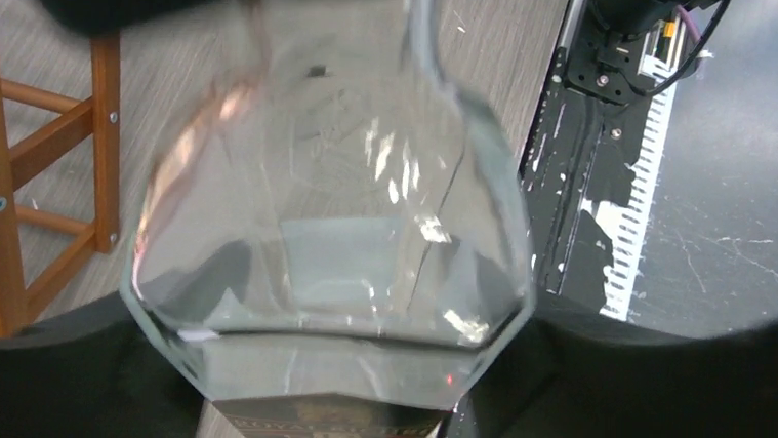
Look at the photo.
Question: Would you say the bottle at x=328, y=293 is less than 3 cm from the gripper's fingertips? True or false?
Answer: False

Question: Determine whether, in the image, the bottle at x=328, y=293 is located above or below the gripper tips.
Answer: Below

